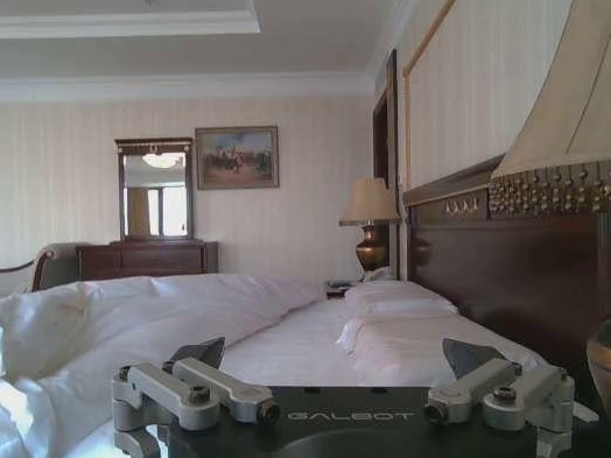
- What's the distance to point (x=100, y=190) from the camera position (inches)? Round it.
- 176 inches.
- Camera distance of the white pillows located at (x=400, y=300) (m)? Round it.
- 1.86 metres.
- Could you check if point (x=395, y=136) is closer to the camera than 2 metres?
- No.
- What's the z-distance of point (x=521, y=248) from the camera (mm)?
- 1273 millimetres.
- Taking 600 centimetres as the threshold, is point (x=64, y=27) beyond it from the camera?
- No.
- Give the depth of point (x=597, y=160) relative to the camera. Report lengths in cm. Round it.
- 38 centimetres.
